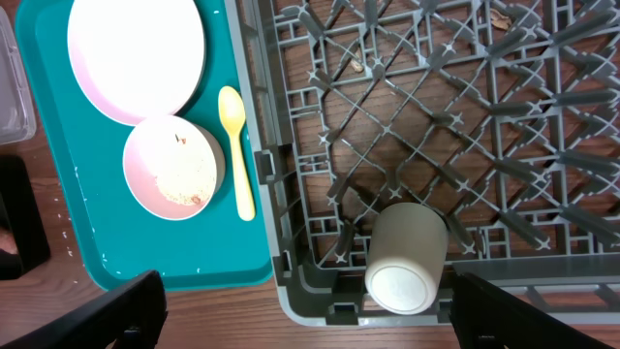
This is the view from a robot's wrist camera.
the white cup at pixel [410, 231] major axis length:
10.3 centimeters.
more distant of the teal tray at pixel [207, 250] / the grey rack at pixel [450, 135]:
The teal tray.
distance the teal tray at pixel [207, 250] to the white cup at pixel [410, 231]:
26.8 centimeters.
gripper opening for the white cup at pixel [410, 231]:
6.1 centimeters.
